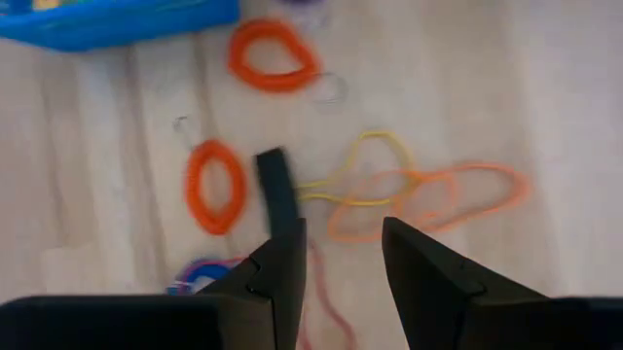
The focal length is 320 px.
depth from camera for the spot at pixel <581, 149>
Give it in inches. 7.0 in
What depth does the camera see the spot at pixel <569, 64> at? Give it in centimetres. 18.0 cm
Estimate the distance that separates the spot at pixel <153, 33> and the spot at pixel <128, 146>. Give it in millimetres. 76 mm
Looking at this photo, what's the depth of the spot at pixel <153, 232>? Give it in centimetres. 20.9 cm
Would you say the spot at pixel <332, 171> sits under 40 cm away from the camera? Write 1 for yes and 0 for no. 1
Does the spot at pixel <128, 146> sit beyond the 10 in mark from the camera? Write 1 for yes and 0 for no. 0
